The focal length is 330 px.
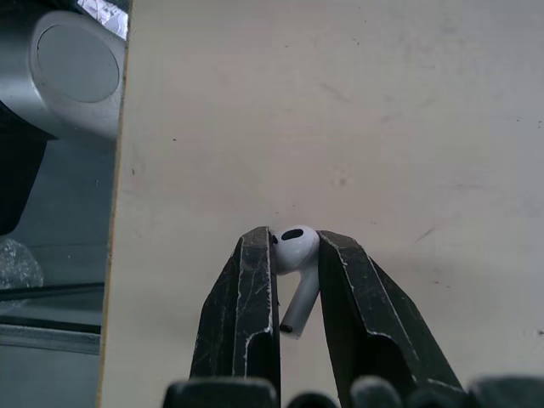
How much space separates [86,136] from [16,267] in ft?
2.490

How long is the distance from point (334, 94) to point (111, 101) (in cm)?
21.6

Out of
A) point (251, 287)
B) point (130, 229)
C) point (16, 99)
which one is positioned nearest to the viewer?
point (251, 287)

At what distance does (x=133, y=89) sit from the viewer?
11.4 centimetres

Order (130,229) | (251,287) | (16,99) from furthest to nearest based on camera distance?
(16,99) → (130,229) → (251,287)

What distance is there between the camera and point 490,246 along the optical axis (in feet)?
0.389

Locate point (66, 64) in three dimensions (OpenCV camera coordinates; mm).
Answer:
(-155, -106, 245)

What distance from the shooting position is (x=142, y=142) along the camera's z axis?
0.377ft

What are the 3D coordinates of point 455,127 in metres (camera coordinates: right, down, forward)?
(0.067, -0.029, 0.121)

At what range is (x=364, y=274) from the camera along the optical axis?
72mm

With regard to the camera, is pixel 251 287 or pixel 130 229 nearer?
pixel 251 287

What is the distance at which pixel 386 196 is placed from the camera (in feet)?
0.402

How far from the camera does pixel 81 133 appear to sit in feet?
0.873

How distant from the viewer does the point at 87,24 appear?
0.255 metres

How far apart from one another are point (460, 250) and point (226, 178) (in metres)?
0.088

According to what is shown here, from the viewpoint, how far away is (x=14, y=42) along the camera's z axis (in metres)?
0.228

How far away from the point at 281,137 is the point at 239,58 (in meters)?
0.032

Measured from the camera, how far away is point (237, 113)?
11.7 cm

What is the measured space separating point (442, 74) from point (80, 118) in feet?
0.823

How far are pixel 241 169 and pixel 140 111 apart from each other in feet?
0.132

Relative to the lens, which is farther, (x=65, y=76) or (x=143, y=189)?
(x=65, y=76)

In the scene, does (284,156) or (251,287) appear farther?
(284,156)

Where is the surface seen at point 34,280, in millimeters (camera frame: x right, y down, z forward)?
(-597, 185, 817)
